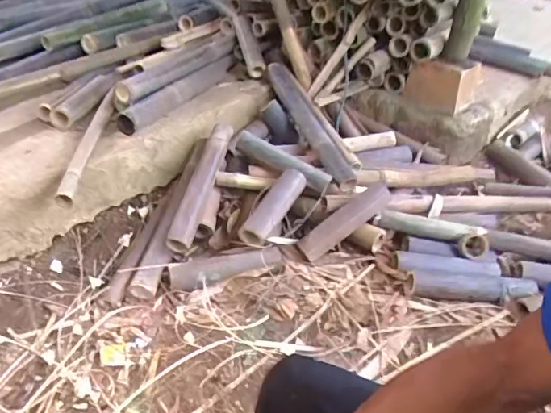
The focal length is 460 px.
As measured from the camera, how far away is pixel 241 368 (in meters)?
1.086

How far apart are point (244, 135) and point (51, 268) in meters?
0.682

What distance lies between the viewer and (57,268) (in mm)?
1263

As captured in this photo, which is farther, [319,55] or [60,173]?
[319,55]

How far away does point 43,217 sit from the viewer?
1275 millimetres

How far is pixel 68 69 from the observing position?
5.417ft

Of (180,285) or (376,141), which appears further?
(376,141)

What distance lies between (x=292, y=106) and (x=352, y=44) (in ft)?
1.400

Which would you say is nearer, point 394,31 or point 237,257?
point 237,257

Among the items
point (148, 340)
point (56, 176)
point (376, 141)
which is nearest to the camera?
point (148, 340)

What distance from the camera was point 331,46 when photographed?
1.965 m

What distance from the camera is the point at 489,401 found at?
1.298 feet

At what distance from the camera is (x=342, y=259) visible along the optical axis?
1.405m

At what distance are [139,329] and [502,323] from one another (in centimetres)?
94.4

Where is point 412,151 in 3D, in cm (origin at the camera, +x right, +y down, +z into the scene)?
(54.5, -22.0, 183.7)

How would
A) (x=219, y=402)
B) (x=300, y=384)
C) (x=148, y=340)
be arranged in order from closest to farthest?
(x=300, y=384) < (x=219, y=402) < (x=148, y=340)

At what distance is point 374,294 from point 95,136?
3.125ft

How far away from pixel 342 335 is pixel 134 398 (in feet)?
1.696

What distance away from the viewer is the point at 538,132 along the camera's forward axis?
2186 mm

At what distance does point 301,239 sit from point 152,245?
435 millimetres

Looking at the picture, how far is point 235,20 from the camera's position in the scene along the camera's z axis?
6.569 feet

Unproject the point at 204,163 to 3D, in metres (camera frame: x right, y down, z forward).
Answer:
(-0.234, -0.142, 1.518)

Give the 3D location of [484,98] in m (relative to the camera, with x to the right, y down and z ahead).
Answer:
(0.909, -0.472, 2.011)
